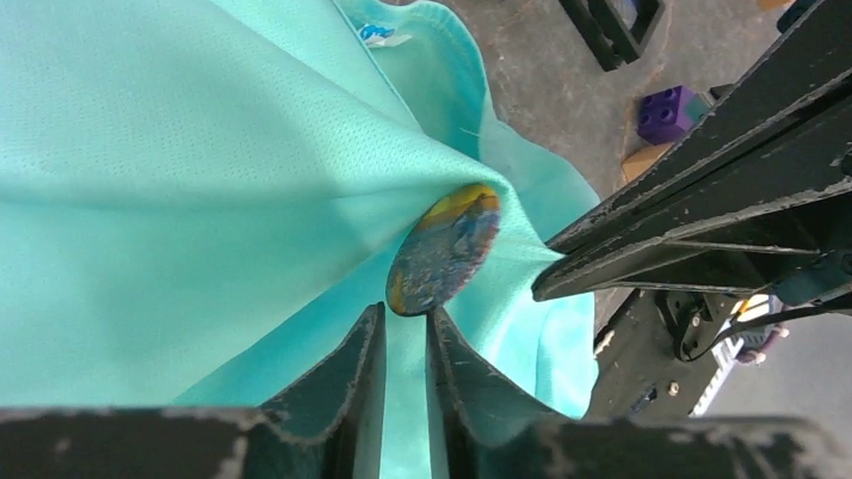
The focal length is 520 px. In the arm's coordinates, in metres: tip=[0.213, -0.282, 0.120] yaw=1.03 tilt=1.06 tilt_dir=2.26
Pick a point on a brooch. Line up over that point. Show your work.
Brooch: at (445, 250)
Going straight down, the gripper lands at: (406, 317)
Gap right in the picture ≈ 0.005 m
Gap up in the picture ≈ 0.018 m
Picture right, in the arm's axes = (cos(yaw), sin(yaw)) = (cos(1.03), sin(1.03)) = (0.515, 0.857)
Picture up, in the arm's axes = (-sin(yaw), cos(yaw)) = (-0.857, 0.515)
Move = gap right × picture right + gap up × picture up = 0.005 × (0.515, 0.857) + 0.018 × (-0.857, 0.515) = (-0.013, 0.014) m
Goal = tip + move = (0.213, -0.282) + (-0.013, 0.014) = (0.200, -0.268) m
Distance to move = √((-0.013)² + 0.014²) = 0.019 m
Already lined up (within 0.02 m)? 0.019 < 0.02, so yes
